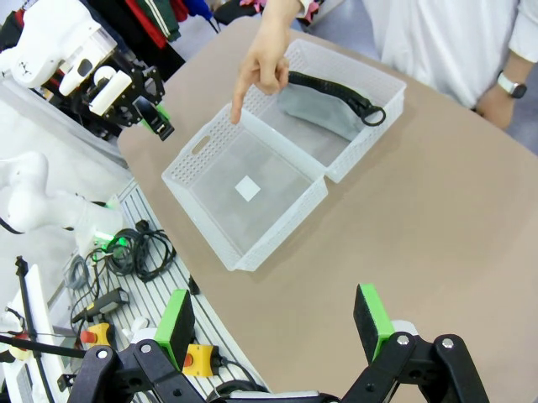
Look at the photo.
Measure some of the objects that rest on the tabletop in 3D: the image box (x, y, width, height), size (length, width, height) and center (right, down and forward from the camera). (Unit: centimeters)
- white plastic basket: [162, 105, 166, 166], [29.9, 22.7, 7.4], [-5.6, -3.9, 57.2] cm

